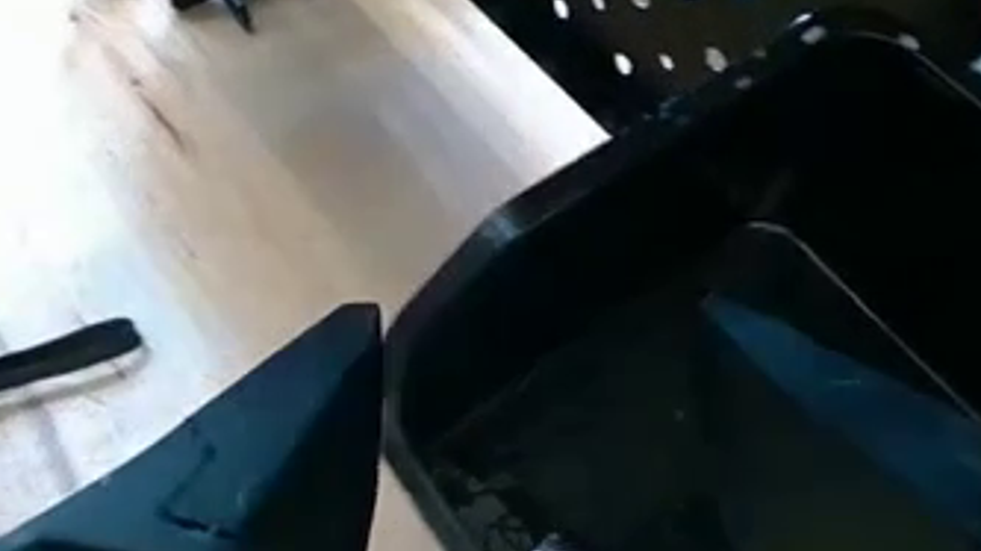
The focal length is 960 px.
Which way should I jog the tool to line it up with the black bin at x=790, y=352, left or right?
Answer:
right
